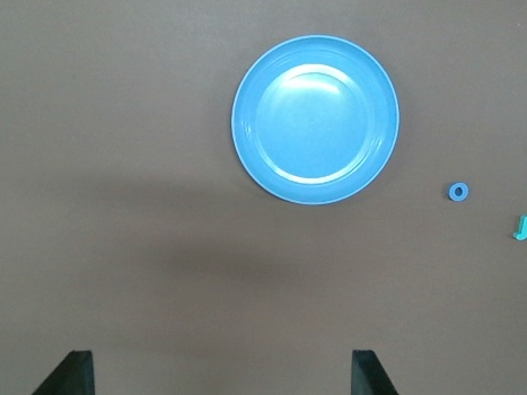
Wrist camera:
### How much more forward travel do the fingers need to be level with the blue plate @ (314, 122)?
14.9 inches

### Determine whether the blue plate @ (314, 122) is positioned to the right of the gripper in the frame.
Yes

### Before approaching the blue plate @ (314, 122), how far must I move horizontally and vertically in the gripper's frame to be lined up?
Right: 3.4 inches / up: 4.6 inches

